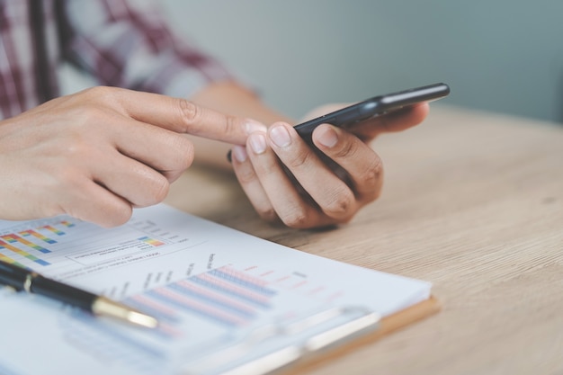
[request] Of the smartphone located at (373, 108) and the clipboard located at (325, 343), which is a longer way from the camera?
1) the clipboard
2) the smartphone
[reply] 2)
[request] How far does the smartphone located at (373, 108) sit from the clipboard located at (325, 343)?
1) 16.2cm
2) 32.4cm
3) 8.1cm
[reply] 1)
